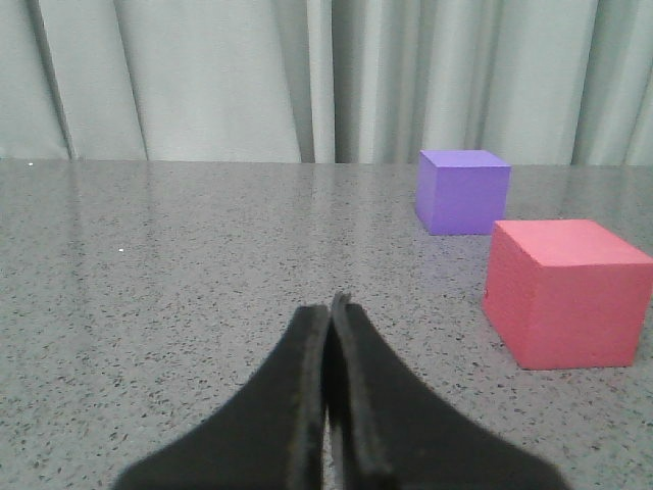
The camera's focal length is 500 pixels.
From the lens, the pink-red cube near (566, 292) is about 23.9 centimeters away.
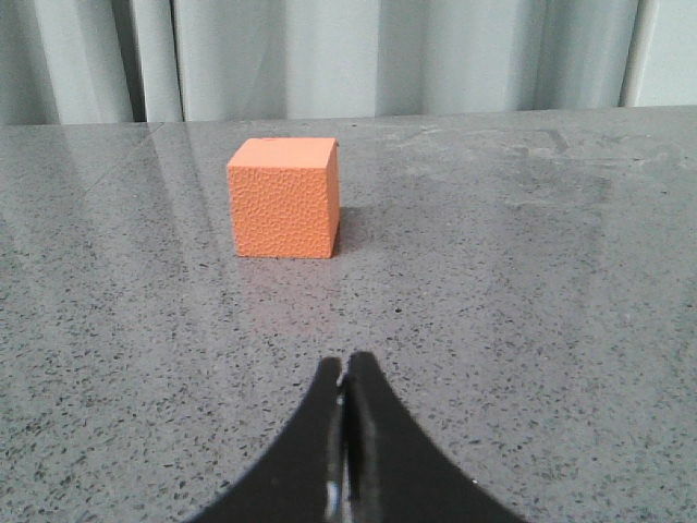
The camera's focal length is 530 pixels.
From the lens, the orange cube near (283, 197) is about 31.4 centimeters away.
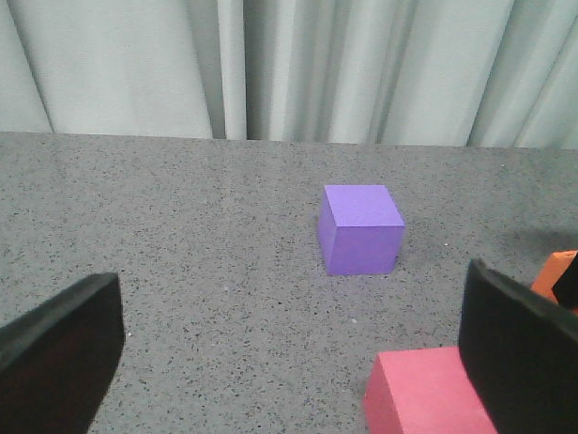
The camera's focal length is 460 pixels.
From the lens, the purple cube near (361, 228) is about 39.0 centimeters away.
